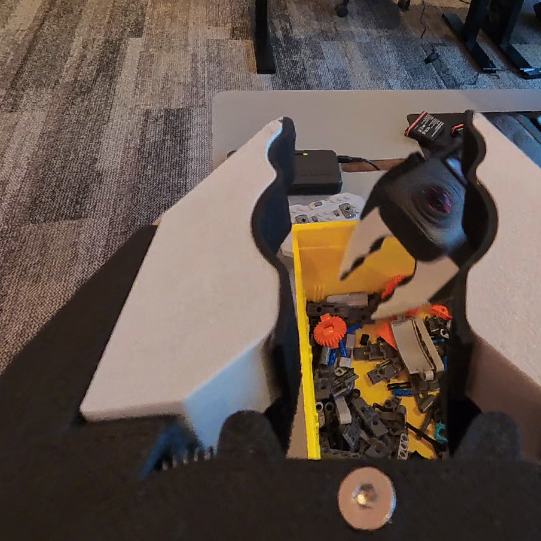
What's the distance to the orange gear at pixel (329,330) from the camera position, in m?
0.44 m.
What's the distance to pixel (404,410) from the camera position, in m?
0.40 m.
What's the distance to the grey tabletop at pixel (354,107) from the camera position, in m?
0.66 m.
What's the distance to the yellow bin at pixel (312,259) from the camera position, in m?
0.43 m.
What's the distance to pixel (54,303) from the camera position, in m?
1.33 m.
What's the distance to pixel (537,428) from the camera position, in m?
0.06 m.
